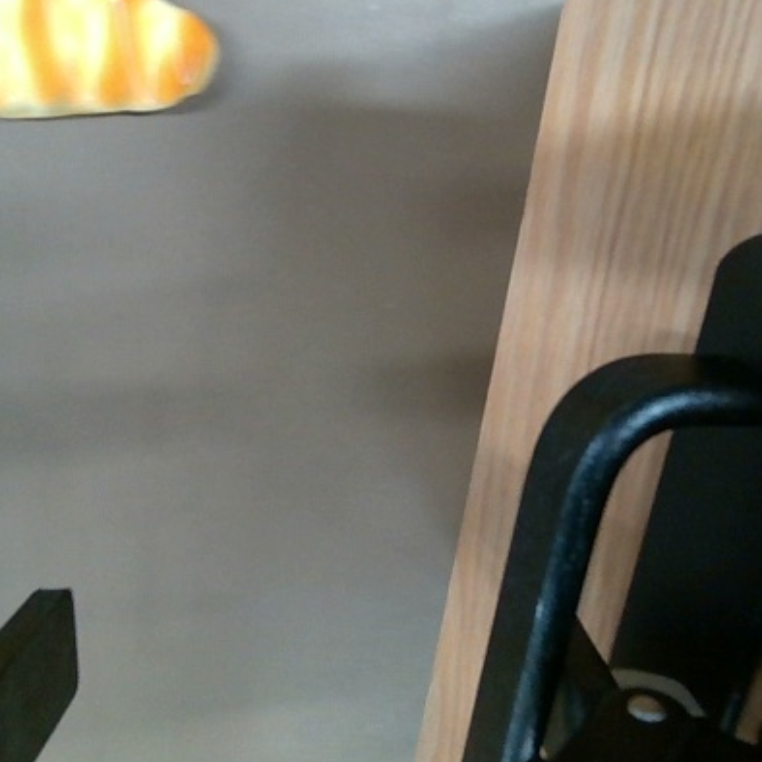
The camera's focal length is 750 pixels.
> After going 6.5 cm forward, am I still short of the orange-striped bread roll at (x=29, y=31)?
Yes
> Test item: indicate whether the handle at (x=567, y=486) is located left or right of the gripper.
Right
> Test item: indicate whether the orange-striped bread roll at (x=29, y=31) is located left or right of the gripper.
Left
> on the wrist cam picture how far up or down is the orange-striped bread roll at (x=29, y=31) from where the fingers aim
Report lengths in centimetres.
13.9 cm up
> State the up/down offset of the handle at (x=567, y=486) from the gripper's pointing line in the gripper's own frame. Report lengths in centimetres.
3.4 cm up
